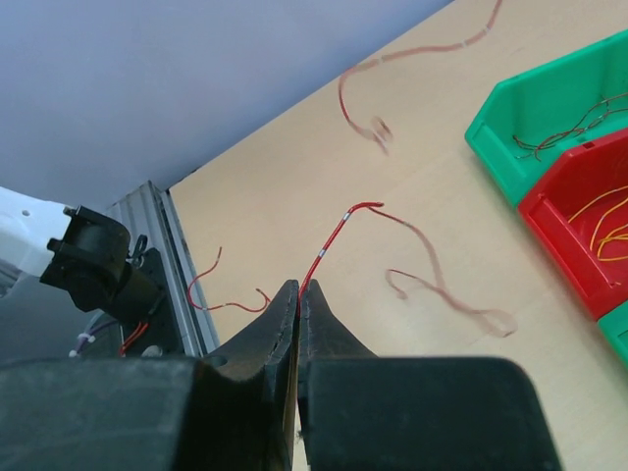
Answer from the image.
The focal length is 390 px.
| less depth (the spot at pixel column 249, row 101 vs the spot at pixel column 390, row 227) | the spot at pixel column 390, row 227 |
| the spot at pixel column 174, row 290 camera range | 488 millimetres |
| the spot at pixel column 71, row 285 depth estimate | 393 millimetres |
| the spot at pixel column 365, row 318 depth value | 373 millimetres |
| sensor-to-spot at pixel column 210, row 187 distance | 619 millimetres |
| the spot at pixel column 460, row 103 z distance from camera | 511 millimetres |
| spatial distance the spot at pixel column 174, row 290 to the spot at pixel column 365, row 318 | 254 millimetres |
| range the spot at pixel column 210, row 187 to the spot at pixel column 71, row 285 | 273 millimetres |
